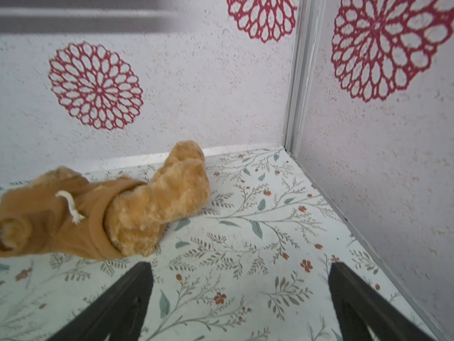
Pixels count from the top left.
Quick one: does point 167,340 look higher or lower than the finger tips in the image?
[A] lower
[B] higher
[A]
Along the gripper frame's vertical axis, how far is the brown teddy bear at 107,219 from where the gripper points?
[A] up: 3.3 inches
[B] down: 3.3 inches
[B]
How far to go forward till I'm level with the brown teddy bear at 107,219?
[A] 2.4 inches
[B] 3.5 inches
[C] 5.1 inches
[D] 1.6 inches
[C]
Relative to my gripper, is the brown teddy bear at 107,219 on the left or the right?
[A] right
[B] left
[B]
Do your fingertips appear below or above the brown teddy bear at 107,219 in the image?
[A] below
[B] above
[A]
